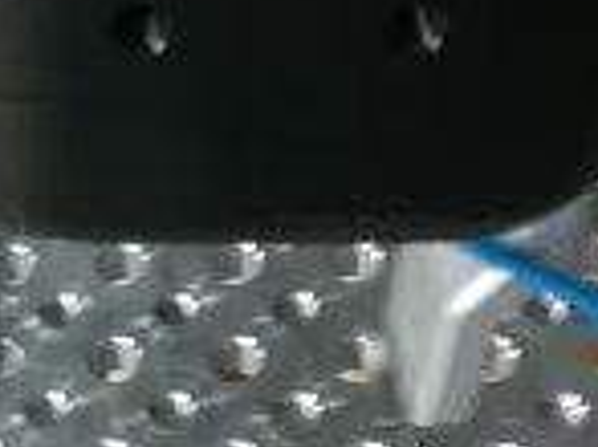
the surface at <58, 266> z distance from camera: 8.4 inches
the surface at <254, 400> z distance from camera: 7.8 inches
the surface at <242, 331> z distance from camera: 8.1 inches
